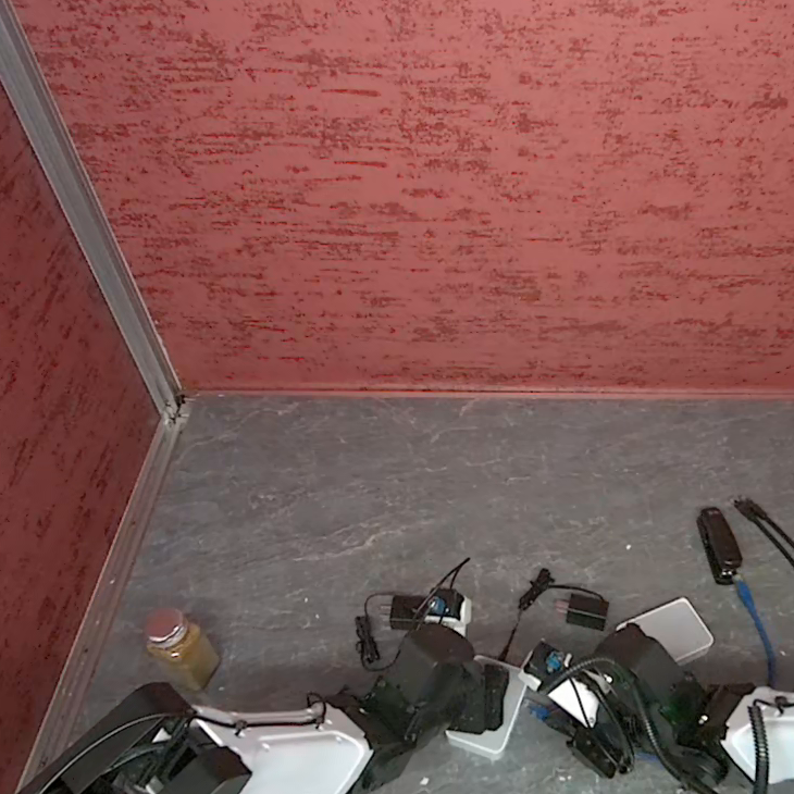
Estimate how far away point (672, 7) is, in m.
0.832
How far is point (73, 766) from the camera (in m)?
0.443
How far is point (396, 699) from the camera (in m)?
0.710
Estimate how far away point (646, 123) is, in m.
0.928
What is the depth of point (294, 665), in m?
0.947
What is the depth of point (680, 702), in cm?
71.6
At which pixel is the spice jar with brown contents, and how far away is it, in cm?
(185, 648), 86.6 cm
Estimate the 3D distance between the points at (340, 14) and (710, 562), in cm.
77.7
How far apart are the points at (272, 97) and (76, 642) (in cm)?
72.1
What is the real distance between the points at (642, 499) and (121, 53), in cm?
83.5
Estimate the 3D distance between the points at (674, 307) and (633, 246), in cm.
12.5
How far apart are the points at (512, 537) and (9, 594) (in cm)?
59.7
